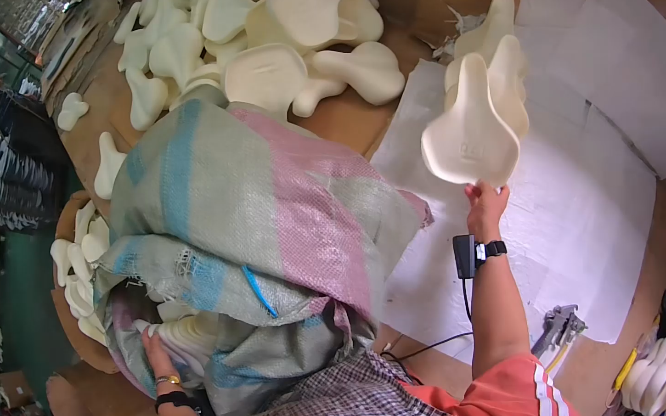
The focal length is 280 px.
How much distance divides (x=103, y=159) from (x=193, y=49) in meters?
0.51

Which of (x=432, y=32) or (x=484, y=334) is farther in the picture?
(x=432, y=32)

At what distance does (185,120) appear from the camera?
1.376 ft

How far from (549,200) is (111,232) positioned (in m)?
1.04

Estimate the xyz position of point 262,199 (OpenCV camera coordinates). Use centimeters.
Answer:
(-9.3, -1.1, 36.7)

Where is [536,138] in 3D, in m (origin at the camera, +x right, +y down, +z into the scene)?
(0.504, -0.164, 0.553)

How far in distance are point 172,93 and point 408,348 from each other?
3.265ft

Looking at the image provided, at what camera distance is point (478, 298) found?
379mm

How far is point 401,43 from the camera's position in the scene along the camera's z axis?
2.562 feet

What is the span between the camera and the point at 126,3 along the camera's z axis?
89.1 cm

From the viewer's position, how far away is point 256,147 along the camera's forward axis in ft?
1.27

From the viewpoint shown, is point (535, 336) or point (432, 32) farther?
point (432, 32)

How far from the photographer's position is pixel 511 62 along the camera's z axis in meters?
0.44

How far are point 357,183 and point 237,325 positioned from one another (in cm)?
27.1

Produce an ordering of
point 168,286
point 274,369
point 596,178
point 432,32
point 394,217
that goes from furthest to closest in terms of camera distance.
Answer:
point 432,32 > point 596,178 > point 394,217 > point 274,369 > point 168,286

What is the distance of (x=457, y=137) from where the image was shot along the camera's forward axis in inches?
19.56

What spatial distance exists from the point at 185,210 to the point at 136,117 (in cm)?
65.7

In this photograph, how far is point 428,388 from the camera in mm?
269

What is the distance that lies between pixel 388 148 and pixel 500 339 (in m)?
0.46

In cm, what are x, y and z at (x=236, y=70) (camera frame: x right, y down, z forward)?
(-20.8, -28.9, 52.6)

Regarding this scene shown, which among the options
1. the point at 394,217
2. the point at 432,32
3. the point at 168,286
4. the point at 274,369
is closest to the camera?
the point at 168,286

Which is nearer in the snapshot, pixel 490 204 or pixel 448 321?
pixel 490 204

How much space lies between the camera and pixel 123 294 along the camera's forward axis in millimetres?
518
